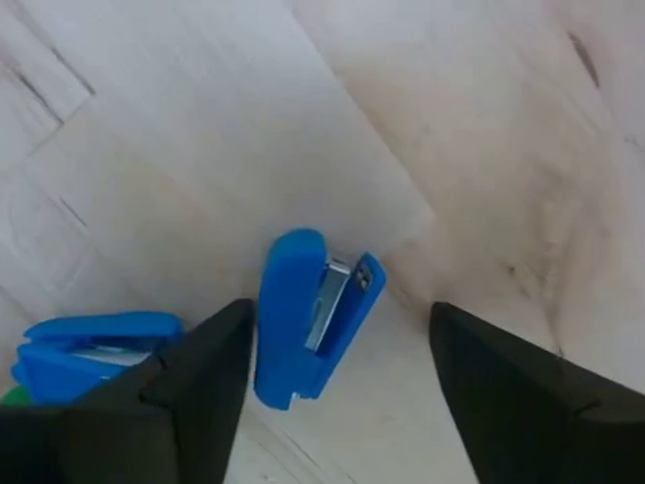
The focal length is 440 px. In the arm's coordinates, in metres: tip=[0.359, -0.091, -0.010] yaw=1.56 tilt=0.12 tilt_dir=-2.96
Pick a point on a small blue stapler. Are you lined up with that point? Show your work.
Small blue stapler: at (317, 293)
Going straight down, the gripper lands at: (343, 317)
Error right in the image ~ -0.006 m
Error up in the image ~ 0.011 m
Image right, in the arm's axes = (cos(yaw), sin(yaw)) = (cos(1.56), sin(1.56)) = (0.011, 1.000)
Image up, in the arm's axes = (-sin(yaw), cos(yaw)) = (-1.000, 0.011)
Move = error right * image right + error up * image up = -0.006 * (0.011, 1.000) + 0.011 * (-1.000, 0.011) = (-0.011, -0.006) m
New position = tip + move = (0.359, -0.091) + (-0.011, -0.006) = (0.348, -0.097) m
Length of the move = sqrt((-0.011)**2 + (-0.006)**2) = 0.013 m
Lined up (within 0.02 m)? 0.013 < 0.02, so yes
